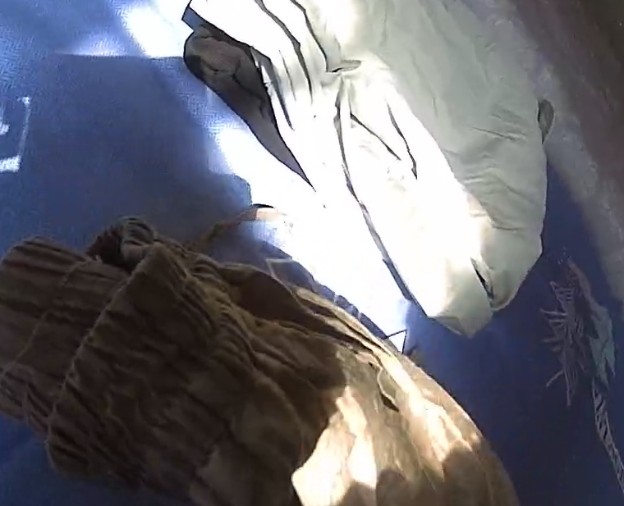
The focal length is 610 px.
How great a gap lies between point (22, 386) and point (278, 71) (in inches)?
9.63

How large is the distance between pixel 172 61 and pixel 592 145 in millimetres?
728

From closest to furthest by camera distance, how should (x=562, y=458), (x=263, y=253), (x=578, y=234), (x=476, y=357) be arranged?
(x=263, y=253) → (x=476, y=357) → (x=562, y=458) → (x=578, y=234)

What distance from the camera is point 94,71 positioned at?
0.958 ft

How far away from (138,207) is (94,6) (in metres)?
0.13

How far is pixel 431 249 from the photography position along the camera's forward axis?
1.246ft

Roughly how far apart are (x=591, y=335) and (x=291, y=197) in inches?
21.03

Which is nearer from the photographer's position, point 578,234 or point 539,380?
point 539,380

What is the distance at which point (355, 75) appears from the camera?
36.3 cm

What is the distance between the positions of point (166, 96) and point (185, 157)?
0.04 m

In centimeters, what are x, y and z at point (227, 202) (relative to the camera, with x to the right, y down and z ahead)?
(-4.5, -2.8, 32.4)

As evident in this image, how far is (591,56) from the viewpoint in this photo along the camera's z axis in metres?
1.20

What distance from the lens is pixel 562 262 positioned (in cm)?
73.4

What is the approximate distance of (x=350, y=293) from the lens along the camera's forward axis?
0.37 m

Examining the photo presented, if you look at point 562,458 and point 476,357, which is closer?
point 476,357

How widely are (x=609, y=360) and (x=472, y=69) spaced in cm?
49.2

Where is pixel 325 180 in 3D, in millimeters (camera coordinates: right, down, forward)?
(9, -44, 374)

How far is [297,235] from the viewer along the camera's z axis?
355 millimetres

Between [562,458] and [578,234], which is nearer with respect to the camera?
[562,458]

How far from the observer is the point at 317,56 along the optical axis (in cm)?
33.7

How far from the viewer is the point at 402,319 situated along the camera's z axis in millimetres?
402

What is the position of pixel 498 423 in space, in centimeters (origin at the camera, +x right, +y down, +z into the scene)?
(14.7, 12.9, 44.9)

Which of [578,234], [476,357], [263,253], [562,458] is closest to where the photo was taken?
[263,253]
